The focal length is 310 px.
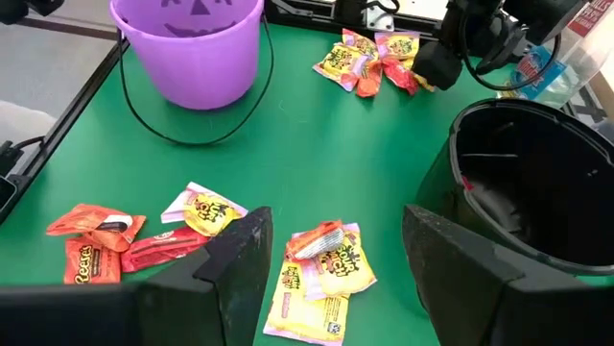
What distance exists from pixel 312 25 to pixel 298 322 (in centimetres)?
49.4

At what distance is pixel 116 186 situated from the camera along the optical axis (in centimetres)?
37.1

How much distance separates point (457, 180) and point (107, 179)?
0.386m

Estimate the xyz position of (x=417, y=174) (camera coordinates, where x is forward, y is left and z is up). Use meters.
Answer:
(0.420, -0.153, -0.003)

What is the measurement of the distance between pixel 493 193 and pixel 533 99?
0.489 feet

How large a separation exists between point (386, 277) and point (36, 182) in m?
0.422

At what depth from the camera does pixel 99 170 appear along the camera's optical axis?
381 millimetres

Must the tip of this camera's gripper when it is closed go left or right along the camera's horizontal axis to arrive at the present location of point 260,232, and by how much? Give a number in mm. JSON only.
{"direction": "left", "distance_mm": 23}

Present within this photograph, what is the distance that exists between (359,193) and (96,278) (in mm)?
299

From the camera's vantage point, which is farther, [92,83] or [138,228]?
[92,83]

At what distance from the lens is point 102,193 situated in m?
0.365

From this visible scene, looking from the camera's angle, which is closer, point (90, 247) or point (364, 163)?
point (90, 247)

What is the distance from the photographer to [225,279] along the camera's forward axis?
0.064m

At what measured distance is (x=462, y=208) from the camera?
25.9cm

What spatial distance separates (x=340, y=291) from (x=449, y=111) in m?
0.342

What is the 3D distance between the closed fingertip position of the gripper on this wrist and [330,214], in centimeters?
27.0

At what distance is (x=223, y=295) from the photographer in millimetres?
63

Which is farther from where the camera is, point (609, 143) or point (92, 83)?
point (92, 83)

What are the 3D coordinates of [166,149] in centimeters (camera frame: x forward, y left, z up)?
(40.6, 18.3, 2.9)

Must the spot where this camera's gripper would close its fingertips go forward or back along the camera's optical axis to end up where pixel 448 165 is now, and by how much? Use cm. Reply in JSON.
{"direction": "forward", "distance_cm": 16.5}

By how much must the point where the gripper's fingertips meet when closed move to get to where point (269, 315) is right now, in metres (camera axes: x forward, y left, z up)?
(0.198, 0.047, -0.125)

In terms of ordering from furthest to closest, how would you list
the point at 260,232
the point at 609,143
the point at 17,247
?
the point at 17,247 > the point at 609,143 > the point at 260,232

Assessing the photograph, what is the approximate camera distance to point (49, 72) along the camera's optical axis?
1.571 m

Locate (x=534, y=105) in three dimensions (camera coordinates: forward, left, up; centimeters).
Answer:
(31.8, -23.8, 6.9)

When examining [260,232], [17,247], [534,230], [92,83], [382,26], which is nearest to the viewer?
[260,232]

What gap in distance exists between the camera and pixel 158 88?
0.413m

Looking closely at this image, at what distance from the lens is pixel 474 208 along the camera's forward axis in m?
0.247
